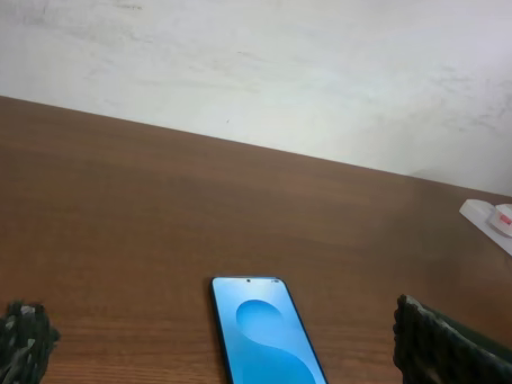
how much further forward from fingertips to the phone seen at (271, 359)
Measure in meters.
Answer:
0.124 m from the fingertips.
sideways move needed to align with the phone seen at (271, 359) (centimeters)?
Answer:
About 3.6 cm right, I think.
